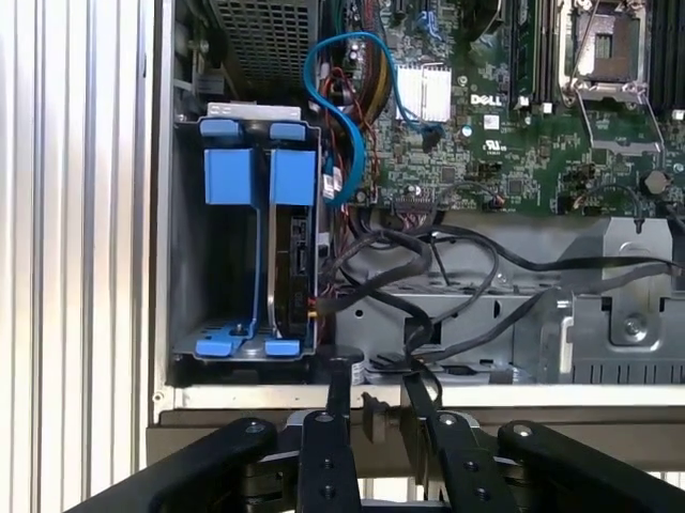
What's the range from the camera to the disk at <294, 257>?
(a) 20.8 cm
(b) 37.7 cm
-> a
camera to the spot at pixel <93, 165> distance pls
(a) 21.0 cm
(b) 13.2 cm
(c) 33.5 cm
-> c
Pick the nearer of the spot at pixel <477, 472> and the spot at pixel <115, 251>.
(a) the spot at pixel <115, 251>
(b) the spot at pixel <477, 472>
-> b
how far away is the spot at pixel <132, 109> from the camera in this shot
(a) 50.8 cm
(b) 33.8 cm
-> b
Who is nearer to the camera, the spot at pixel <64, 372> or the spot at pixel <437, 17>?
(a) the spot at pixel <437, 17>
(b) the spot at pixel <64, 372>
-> b
